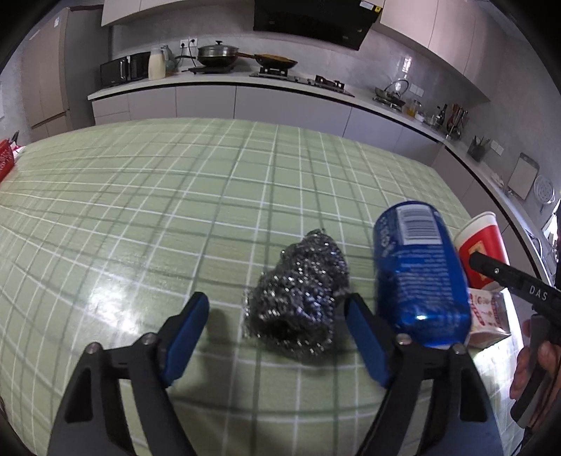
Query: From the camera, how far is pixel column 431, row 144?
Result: 48.5 inches.
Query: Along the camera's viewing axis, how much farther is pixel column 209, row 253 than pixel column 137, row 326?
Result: 1.7 inches.
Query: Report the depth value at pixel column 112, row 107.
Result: 42.1 inches.
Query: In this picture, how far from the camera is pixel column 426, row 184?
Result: 11.8 inches.
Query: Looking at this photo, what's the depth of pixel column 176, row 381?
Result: 3.5 inches.
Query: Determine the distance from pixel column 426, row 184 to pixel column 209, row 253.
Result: 14.5 inches.
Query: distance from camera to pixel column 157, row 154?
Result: 9.0 inches.
